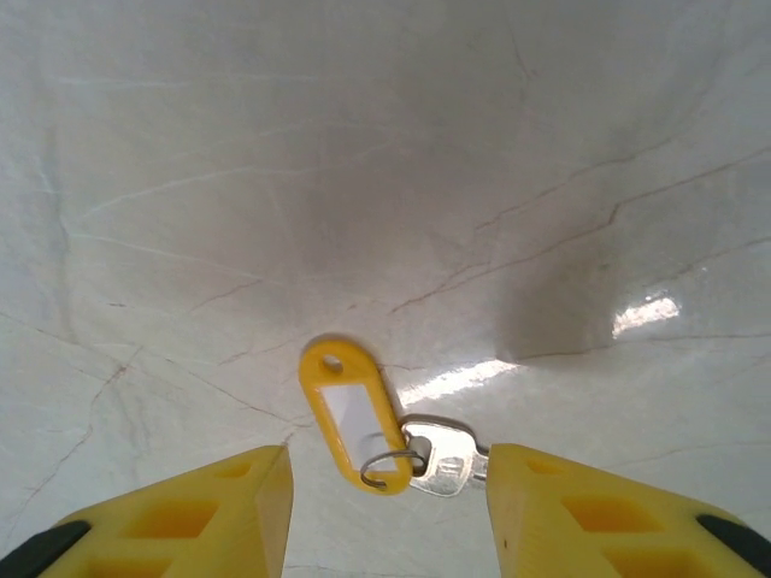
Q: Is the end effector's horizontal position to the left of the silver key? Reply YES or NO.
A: YES
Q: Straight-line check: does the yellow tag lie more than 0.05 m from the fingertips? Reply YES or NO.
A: NO
